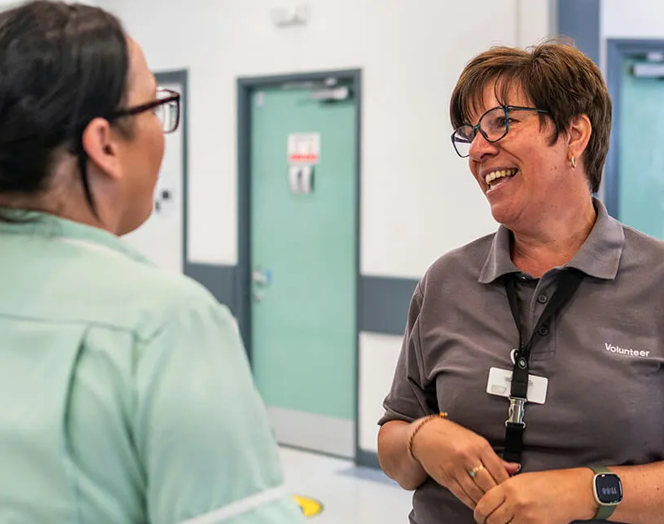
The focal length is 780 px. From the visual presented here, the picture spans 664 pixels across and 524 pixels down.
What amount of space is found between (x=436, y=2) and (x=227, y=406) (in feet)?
12.2

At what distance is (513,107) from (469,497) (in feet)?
2.34

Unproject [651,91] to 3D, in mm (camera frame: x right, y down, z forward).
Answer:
(1639, -875, 3963)

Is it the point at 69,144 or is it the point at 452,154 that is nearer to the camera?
the point at 69,144

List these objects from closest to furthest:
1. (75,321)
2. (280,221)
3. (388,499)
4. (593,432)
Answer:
(75,321), (593,432), (388,499), (280,221)

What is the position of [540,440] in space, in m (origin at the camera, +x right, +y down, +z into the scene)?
(0.36, 0.31, 1.35)

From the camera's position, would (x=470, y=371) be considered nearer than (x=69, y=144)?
No

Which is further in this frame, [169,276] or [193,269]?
[193,269]

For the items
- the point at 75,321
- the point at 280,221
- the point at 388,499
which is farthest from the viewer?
the point at 280,221

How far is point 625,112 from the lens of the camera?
13.0 feet

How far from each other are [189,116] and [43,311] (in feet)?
15.1

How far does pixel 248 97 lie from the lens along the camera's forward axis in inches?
196

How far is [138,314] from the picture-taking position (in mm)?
764

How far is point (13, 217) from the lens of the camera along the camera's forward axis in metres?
0.84

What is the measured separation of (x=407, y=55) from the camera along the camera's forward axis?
4.21 metres

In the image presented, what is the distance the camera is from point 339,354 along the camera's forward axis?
15.3 feet

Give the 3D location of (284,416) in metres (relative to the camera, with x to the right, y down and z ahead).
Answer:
(-0.30, 0.98, 4.98)

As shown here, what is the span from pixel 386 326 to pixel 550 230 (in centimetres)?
285

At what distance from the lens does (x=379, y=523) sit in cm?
367

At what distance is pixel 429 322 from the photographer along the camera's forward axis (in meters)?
1.53

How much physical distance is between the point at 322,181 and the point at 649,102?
1857mm

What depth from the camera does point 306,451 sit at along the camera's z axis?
480 centimetres

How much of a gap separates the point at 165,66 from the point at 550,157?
14.2 feet
